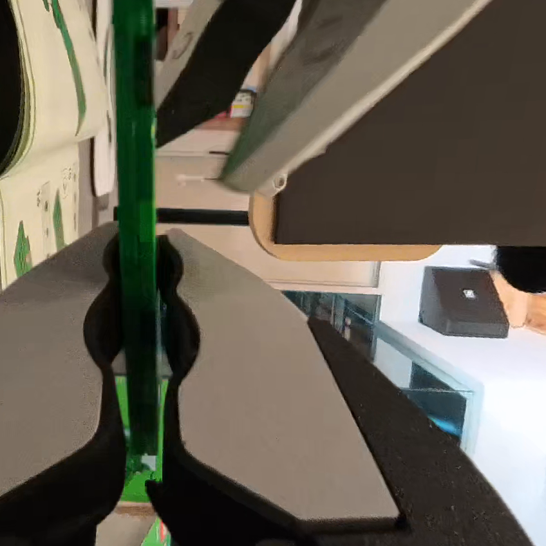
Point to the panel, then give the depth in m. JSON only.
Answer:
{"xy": [135, 188], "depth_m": 0.085}

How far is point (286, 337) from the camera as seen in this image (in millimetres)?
93

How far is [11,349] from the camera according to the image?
0.079 metres

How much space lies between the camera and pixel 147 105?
3.12 inches

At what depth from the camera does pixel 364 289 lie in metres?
4.208

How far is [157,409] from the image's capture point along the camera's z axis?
0.367 feet

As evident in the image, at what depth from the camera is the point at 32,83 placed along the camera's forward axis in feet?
0.528

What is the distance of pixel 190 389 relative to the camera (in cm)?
7.9

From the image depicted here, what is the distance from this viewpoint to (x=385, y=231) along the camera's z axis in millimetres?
569
